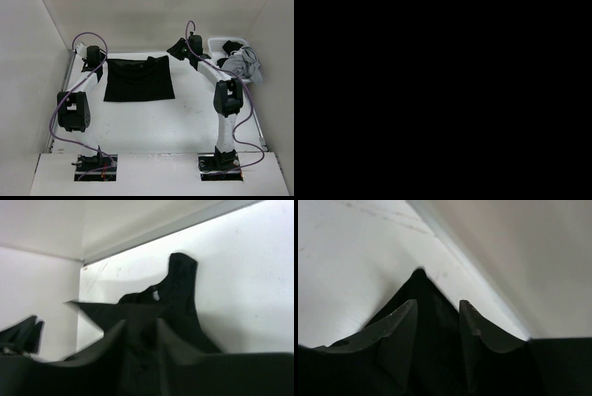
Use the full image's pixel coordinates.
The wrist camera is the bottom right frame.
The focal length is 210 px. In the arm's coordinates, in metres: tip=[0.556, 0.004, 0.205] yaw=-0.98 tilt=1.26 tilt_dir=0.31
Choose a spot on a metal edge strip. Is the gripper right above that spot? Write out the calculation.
Metal edge strip: at (453, 252)
Going straight down, the gripper lands at: (355, 321)
Gap right in the picture: about 0.166 m
Gap up in the picture: about 0.142 m
Picture right, in the arm's axes = (cos(yaw), sin(yaw)) = (cos(-0.98), sin(-0.98)) = (0.557, -0.830)
Picture up, in the arm's axes = (-sin(yaw), cos(yaw)) = (0.830, 0.557)
Move = gap right * picture right + gap up * picture up = 0.166 * (0.557, -0.830) + 0.142 * (0.830, 0.557) = (0.210, -0.059) m
New position = tip + move = (0.556, 0.004) + (0.210, -0.059) = (0.766, -0.055) m
Distance to move = sqrt(0.210^2 + (-0.059)^2) = 0.218 m
Lined up (within 0.02 m)? 0.218 >= 0.02, so no
